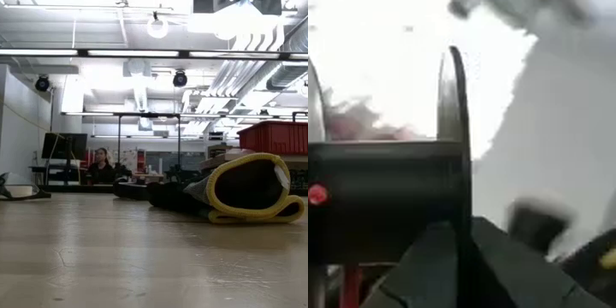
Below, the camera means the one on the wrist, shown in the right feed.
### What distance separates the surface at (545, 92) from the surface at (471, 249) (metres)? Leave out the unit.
3.52

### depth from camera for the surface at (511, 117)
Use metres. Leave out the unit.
3.60

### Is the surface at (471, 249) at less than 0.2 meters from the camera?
yes

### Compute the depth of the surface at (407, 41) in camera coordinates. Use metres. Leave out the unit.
4.04

